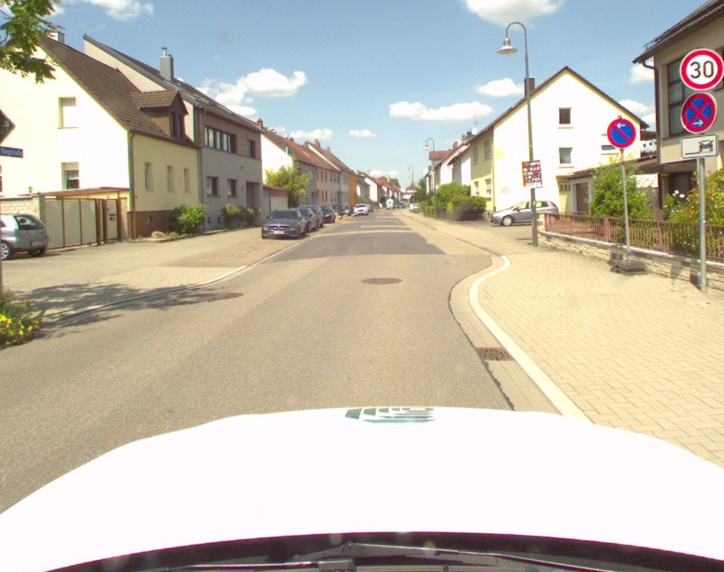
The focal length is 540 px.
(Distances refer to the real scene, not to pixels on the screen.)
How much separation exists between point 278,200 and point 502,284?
43996mm

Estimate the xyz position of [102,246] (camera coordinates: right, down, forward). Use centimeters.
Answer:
(-1062, -169, 2280)

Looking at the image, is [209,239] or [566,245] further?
[209,239]

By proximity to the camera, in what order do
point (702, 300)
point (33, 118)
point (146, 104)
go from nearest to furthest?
point (702, 300), point (33, 118), point (146, 104)

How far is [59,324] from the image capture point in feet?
28.2

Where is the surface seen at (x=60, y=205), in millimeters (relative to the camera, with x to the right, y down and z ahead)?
(-11140, -3024, 20351)

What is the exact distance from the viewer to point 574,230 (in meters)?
17.0

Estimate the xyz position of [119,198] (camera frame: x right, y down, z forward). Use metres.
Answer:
(-11.12, -4.06, 25.06)

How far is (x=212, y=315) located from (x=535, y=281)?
18.8ft

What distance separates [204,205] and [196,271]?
2131cm

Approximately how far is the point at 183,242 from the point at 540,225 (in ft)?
53.1

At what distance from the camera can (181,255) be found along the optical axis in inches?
750

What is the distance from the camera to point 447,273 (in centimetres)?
1191

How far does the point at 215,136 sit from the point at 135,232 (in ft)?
44.6

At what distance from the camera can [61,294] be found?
1088 centimetres

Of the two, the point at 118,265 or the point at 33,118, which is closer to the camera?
the point at 118,265

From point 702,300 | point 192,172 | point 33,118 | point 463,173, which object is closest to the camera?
point 702,300

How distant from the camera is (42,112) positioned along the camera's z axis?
81.3ft

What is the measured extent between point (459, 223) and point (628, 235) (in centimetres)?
2449

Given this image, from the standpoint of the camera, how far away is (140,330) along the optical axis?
7626 millimetres

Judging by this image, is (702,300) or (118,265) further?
(118,265)

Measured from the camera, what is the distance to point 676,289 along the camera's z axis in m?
8.48

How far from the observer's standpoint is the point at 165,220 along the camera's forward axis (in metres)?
29.2
